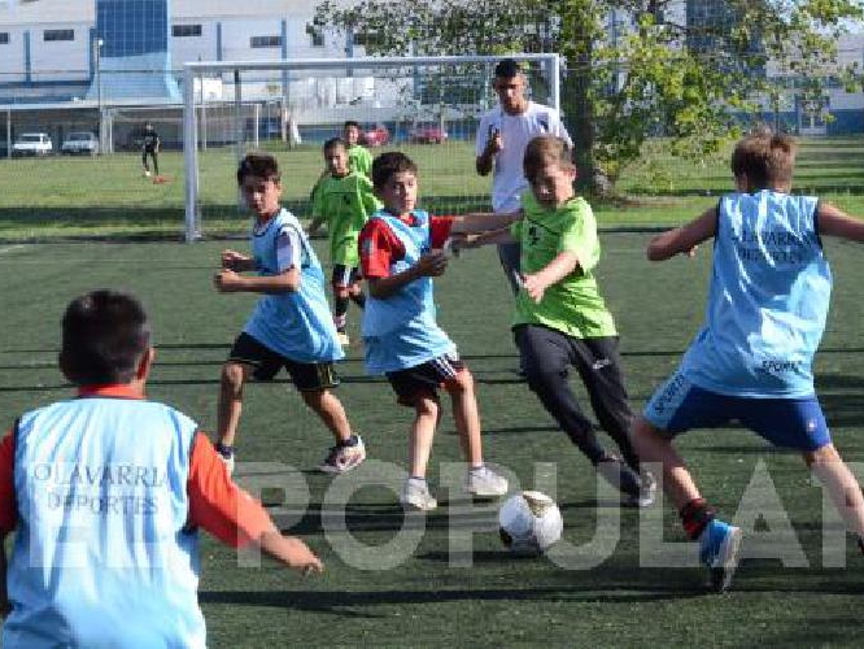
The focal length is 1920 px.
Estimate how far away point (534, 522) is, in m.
7.305
